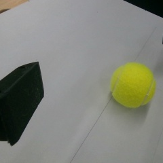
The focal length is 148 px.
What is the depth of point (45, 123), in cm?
20.0
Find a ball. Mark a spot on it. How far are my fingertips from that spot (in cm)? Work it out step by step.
Where the fingertips would meet: pixel (106, 75), depth ≈ 10.8 cm
Ball: pixel (132, 84), depth ≈ 19.3 cm
Ahead = object depth - fingertip depth = 19.3 - 10.8 = 8.5 cm
Right of the fingertips ≈ 3.8 cm
Down from the fingertips ≈ 0.8 cm
Distance = √(ahead² + right² + down²) = √(8.5² + 3.8² + 0.8²) = 9.3 cm
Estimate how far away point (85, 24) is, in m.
0.346
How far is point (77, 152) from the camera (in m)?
0.187
